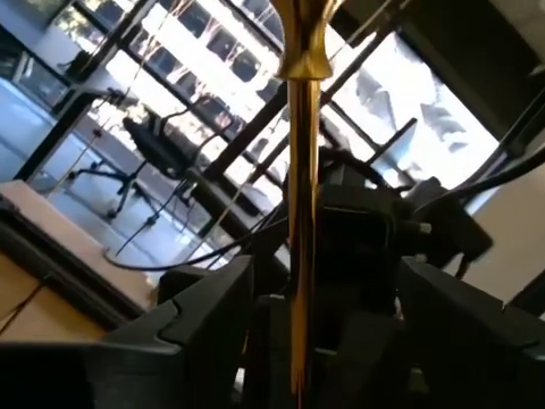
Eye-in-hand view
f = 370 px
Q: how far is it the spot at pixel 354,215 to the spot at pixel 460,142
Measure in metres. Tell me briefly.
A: roughly 3.62 meters
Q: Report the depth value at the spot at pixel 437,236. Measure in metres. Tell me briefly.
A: About 0.23 meters.
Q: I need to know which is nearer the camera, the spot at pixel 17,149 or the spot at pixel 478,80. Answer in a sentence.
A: The spot at pixel 17,149 is in front.
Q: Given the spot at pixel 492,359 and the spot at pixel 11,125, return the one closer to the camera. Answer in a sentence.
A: The spot at pixel 492,359 is nearer the lens.
